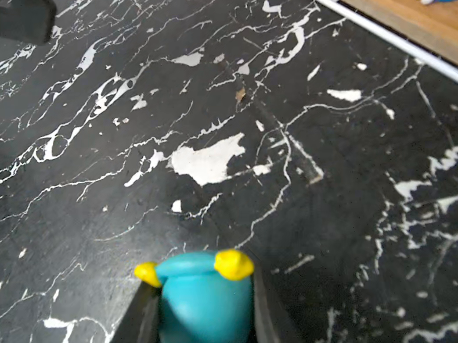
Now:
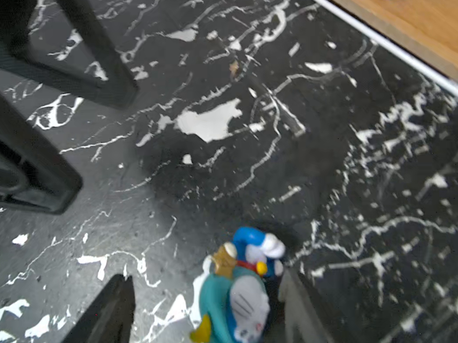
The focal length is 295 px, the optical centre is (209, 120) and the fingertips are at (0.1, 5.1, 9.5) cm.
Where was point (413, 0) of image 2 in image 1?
out of view
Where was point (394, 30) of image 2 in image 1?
[447, 45]
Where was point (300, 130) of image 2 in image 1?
[316, 176]
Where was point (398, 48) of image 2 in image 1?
[455, 68]
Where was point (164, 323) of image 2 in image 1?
out of view
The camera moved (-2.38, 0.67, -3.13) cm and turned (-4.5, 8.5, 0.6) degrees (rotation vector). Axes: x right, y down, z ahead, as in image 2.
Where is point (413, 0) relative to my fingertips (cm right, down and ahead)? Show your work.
Same point in image 1: out of view, so can't triangulate
Estimated depth ≈ 17.3 cm
Right of the camera ≈ 12.0 cm
Down from the camera ≈ -6.6 cm
Offset = (right, down, depth) - fingertips = (12.0, -6.6, 17.3) - (0.1, 5.1, 9.5) = (11.9, -11.7, 7.8) cm
Between the fingers? no
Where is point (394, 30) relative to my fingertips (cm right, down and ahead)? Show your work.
Same point in image 1: (447, 45)
Lens distortion: small
Corrected for the turn = (447, 45) rotated by (4.5, -8.5, -0.6) degrees = (385, 26)
Parallax in x = 385 - 394 = -9 px, too small to triangulate
Estimated depth ≈ 16.8 cm
Right of the camera ≈ 10.6 cm
Down from the camera ≈ -4.8 cm
Offset = (right, down, depth) - fingertips = (10.6, -4.8, 16.8) - (0.1, 5.1, 9.5) = (10.5, -9.9, 7.3) cm
Between the fingers? no
